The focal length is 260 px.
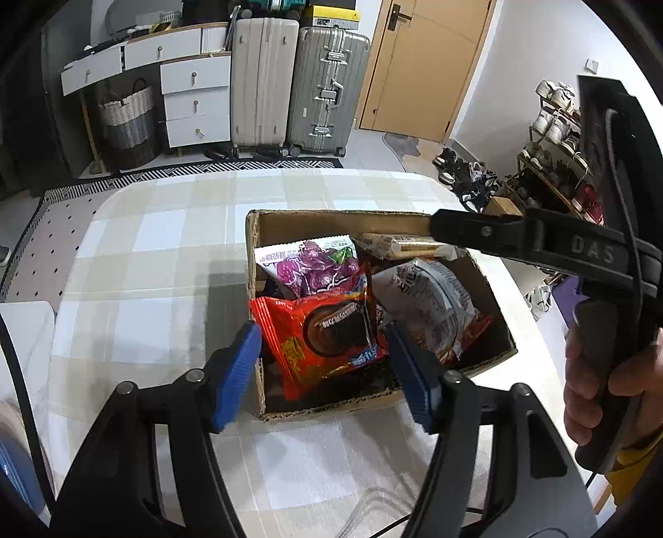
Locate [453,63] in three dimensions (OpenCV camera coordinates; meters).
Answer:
(1.028, -1.564, 1.379)

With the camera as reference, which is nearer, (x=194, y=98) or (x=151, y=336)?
(x=151, y=336)

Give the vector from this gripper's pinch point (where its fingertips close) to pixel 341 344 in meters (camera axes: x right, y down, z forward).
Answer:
(0.010, 0.015, 0.013)

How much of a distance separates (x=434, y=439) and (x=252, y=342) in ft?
0.732

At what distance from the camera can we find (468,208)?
4.063 feet

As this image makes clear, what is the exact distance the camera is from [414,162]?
5.139 ft

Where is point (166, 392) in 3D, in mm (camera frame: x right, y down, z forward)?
(-53, 44, 64)

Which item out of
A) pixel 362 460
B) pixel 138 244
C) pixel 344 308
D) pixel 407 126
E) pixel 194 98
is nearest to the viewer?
pixel 344 308

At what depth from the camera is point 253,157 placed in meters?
1.245

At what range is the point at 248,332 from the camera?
107 mm

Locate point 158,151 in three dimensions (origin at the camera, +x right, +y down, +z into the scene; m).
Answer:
(-0.967, -0.633, 1.153)

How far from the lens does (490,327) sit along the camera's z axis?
0.584 feet

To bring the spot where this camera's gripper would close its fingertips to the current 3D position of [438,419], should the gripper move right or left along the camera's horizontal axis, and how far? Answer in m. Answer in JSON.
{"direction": "right", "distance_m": 0.035}

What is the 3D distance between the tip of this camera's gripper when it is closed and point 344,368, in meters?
0.036

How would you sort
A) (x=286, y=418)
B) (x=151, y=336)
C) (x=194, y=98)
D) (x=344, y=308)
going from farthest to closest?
(x=194, y=98), (x=151, y=336), (x=344, y=308), (x=286, y=418)

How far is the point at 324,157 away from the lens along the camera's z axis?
1.352 metres

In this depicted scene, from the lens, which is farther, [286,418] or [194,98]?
[194,98]

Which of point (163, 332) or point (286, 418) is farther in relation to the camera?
point (163, 332)

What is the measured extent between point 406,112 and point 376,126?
0.292m

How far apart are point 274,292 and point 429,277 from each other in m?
0.106

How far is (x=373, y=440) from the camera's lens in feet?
0.626

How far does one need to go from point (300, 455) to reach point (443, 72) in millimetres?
2295

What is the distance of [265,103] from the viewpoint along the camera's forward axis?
3.438 ft

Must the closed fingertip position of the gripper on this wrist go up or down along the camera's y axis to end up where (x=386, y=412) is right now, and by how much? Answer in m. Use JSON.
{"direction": "down", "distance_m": 0.114}

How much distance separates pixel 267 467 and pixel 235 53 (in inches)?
52.21

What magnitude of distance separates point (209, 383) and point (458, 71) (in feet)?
7.780

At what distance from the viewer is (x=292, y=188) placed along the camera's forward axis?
39.3 centimetres
